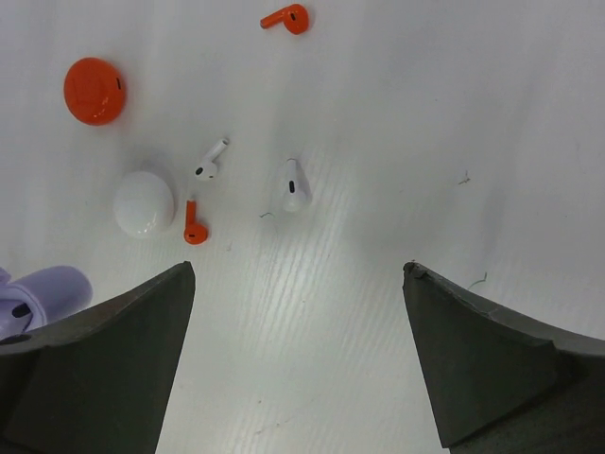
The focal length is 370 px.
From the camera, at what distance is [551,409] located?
6.3cm

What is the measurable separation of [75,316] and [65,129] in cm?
27.7

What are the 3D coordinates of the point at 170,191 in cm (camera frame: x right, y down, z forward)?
(-9.6, -2.7, 26.9)

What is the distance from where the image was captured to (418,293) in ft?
0.43

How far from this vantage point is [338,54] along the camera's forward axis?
22.2 centimetres

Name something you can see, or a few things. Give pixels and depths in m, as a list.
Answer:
- white round disc (145,202): 0.261 m
- red round disc (95,92): 0.266 m
- case (38,294): 0.119 m
- white table (397,113): 0.214 m

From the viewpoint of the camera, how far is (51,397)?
64 millimetres

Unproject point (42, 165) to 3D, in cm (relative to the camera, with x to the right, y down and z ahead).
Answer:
(-22.8, -5.4, 31.9)

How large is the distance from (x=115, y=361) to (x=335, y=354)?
0.18 metres

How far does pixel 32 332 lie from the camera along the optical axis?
0.08m

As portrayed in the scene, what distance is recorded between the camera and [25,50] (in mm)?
311

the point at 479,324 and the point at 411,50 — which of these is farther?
the point at 411,50

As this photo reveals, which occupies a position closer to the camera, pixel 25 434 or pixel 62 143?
pixel 25 434

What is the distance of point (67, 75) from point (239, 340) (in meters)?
0.23

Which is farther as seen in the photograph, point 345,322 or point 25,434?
point 345,322

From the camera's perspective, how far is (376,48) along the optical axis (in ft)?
0.70

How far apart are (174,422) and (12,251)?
0.22 m

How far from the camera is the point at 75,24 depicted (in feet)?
0.95
